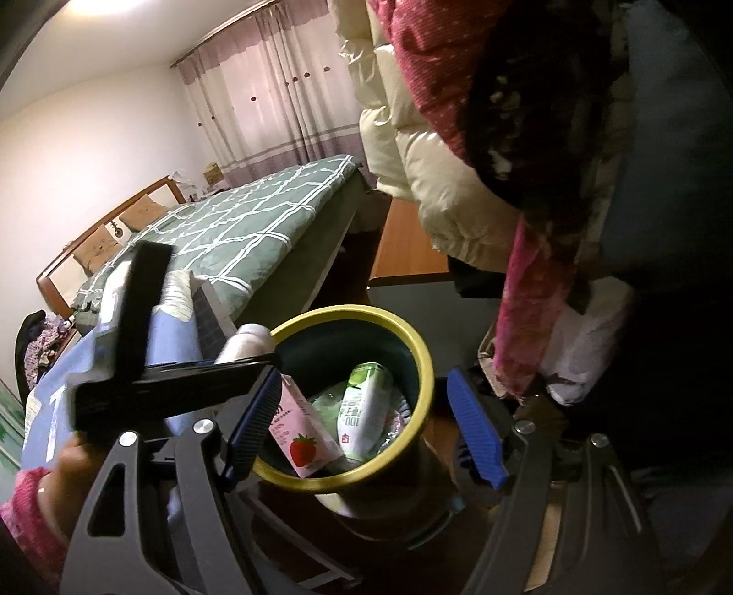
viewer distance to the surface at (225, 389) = 142 millimeters.
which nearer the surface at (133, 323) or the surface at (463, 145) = The surface at (133, 323).
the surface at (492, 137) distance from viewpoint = 124 millimeters.
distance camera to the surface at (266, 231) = 1055 millimeters.
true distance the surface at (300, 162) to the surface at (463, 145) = 3112 millimeters.
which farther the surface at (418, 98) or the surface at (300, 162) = The surface at (300, 162).
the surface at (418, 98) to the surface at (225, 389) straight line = 204 millimeters.
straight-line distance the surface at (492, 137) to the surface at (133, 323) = 219 millimeters.
